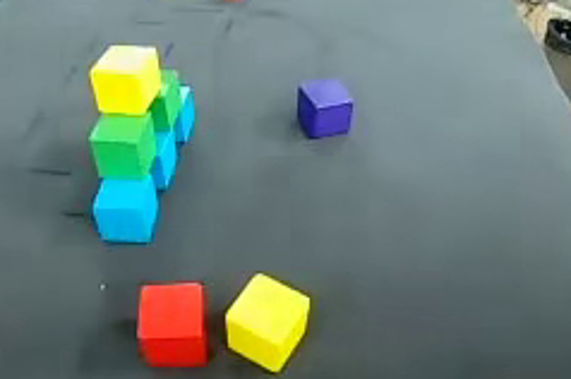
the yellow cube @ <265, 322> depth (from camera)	0.235 m
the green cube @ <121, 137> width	0.036 m
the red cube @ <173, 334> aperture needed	0.032 m
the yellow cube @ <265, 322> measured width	0.036 m
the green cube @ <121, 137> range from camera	0.275 m
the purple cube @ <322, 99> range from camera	0.344 m
